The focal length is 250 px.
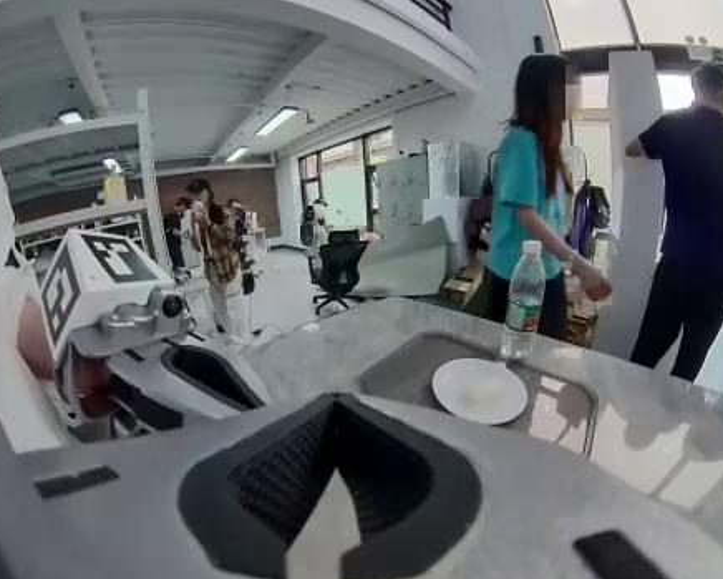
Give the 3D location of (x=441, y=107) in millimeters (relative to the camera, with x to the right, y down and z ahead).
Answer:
(1150, -2443, 2844)

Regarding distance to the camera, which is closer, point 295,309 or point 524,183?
point 524,183

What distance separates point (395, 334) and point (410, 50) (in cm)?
255.3

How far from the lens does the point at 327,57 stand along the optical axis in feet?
6.662

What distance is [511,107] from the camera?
7.364 ft

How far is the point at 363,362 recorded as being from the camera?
0.500m

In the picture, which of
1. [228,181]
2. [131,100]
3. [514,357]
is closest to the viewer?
[514,357]

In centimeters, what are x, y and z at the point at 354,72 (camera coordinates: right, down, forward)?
(-3.4, -266.2, 243.3)

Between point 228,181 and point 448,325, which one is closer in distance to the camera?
point 448,325

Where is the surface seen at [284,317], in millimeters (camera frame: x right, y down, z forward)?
(-924, 349, 2912)

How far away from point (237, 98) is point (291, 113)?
828mm

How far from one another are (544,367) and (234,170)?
20.847 ft

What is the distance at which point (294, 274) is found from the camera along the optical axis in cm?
450.0

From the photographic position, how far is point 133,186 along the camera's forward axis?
358.7 centimetres

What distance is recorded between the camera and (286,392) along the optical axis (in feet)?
1.372

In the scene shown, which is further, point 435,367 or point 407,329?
point 407,329

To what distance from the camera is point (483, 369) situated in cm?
44.2

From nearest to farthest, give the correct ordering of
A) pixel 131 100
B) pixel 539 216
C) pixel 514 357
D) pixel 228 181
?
pixel 514 357 → pixel 539 216 → pixel 131 100 → pixel 228 181

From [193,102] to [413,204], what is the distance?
10.901 feet

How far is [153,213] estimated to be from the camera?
933 mm

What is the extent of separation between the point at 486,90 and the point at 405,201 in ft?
5.822

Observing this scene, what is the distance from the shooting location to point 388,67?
93.51 inches

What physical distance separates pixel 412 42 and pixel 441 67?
489 millimetres
